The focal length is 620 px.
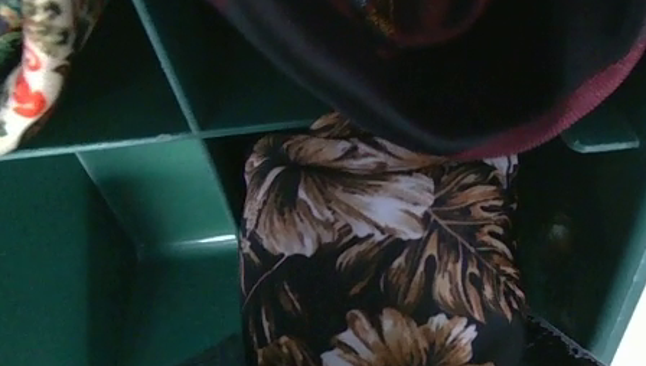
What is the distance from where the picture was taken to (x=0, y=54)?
79 millimetres

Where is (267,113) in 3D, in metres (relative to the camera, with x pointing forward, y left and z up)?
(0.088, 0.007, 0.010)

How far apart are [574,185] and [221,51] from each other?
60mm

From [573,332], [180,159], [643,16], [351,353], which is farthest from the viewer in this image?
[180,159]

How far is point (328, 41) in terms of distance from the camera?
6.3 centimetres

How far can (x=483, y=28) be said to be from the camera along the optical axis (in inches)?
3.16

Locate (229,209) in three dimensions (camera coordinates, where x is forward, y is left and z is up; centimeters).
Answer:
(10.1, 1.4, -0.4)

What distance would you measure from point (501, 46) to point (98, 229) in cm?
14.6

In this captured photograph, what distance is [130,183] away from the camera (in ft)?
0.629

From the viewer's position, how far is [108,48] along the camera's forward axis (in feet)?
0.321

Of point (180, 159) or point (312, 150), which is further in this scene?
point (180, 159)

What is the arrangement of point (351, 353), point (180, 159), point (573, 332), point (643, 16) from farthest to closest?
1. point (180, 159)
2. point (573, 332)
3. point (351, 353)
4. point (643, 16)

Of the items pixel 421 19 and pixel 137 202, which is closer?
pixel 421 19

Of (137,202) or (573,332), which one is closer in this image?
(573,332)

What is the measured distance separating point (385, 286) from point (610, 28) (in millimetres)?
42

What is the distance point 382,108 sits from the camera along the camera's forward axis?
0.221 ft

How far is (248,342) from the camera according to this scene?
0.087 m

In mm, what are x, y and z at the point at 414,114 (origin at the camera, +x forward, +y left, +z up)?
(70, -11, 8)

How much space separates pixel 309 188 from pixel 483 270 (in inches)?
1.03

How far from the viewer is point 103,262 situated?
193 millimetres

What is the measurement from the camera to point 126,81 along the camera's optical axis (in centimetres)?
9.5

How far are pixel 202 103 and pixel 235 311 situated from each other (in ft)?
0.401

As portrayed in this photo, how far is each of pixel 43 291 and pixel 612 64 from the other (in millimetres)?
143
